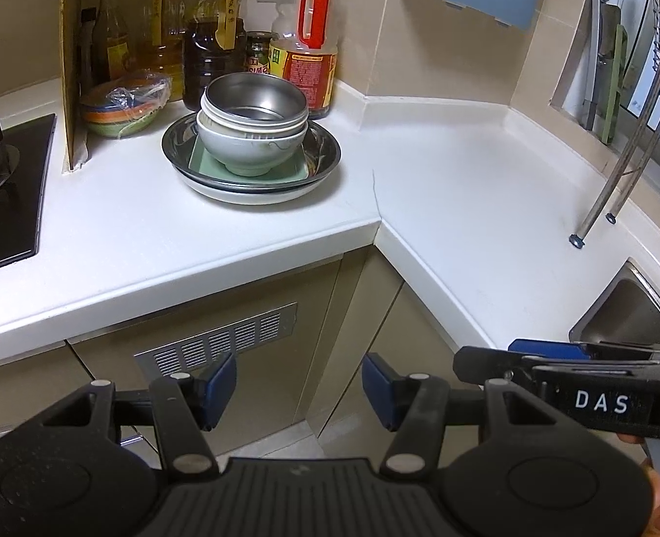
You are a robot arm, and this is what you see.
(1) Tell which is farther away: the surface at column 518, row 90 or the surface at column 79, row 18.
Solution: The surface at column 518, row 90
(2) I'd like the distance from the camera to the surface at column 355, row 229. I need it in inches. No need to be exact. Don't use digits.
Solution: Sixteen inches
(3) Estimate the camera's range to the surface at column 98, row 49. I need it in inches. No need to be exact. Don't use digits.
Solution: Eighteen inches
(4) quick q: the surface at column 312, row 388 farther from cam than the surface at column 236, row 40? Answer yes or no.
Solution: Yes
